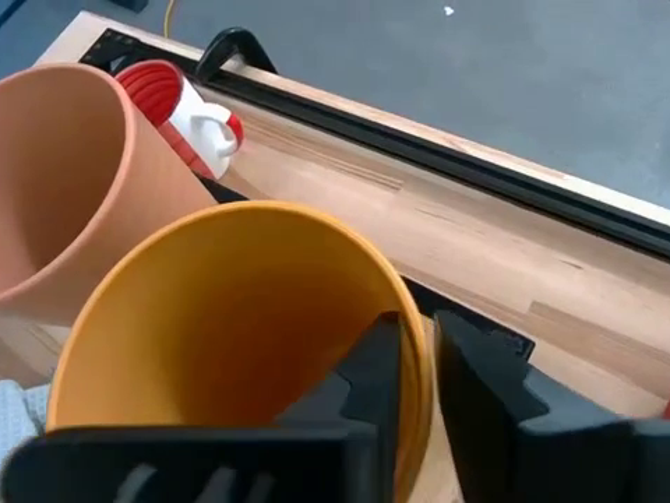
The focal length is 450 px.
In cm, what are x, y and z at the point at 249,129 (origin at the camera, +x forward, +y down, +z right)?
(49.8, -13.1, -9.1)

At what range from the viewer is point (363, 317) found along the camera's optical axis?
0.450ft

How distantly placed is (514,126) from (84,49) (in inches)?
46.50

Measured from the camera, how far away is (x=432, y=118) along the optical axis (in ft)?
4.88

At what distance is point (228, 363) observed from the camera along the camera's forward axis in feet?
0.50

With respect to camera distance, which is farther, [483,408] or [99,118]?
[99,118]

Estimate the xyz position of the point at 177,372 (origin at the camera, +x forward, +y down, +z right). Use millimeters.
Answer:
(138, 36, -46)

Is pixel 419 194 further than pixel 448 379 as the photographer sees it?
Yes

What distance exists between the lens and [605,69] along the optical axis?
53.84 inches

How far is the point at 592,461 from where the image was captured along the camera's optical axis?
0.129 ft

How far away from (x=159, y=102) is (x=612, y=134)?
4.342 feet

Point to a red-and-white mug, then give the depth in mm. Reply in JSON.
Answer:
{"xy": [175, 101], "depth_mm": 425}

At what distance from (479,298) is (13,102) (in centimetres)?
31.0

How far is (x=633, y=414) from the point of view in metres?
0.29

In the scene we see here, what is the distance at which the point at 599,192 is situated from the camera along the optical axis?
0.35m

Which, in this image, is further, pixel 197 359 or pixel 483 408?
pixel 197 359

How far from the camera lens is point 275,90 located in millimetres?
495

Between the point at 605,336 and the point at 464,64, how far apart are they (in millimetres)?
1432
